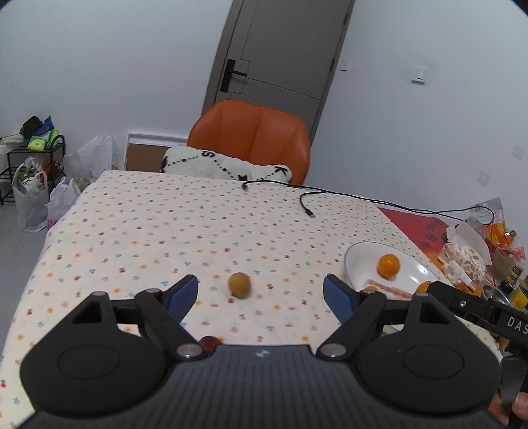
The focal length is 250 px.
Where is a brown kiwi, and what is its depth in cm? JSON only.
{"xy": [240, 284], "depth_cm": 25.8}
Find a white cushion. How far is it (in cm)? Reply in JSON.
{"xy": [224, 165], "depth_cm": 84.5}
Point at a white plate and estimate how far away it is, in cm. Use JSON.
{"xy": [355, 261], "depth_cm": 33.9}
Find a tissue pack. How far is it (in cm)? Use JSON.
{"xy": [465, 257], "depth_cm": 42.5}
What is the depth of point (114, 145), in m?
1.279
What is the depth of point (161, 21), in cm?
107.1
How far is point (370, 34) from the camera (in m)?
1.177
